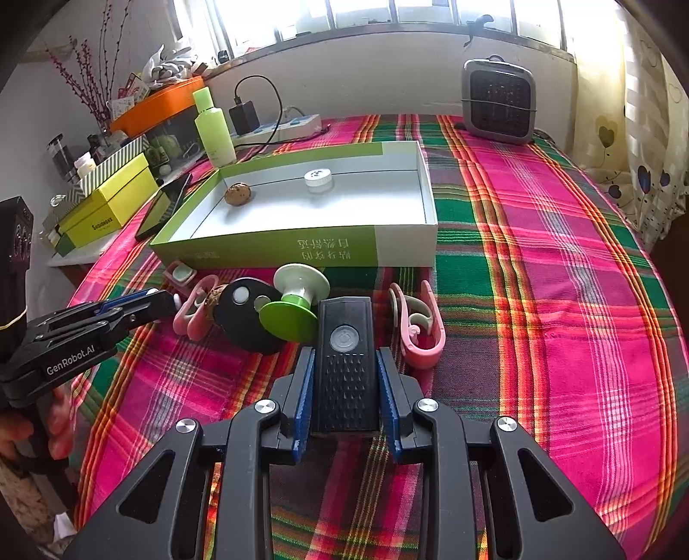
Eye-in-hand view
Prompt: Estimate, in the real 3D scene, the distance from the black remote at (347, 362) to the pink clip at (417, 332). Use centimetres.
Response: roughly 3.9 cm

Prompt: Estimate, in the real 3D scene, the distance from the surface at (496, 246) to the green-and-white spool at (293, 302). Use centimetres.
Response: roughly 14.7 cm

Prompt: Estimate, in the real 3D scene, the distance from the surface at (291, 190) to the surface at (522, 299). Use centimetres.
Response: roughly 24.2 cm

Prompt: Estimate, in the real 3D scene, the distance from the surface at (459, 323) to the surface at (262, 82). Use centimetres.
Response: roughly 69.9 cm

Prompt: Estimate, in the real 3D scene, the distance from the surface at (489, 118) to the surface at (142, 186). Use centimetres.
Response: roughly 64.3 cm

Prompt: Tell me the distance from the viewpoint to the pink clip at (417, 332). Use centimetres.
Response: roughly 12.5 cm

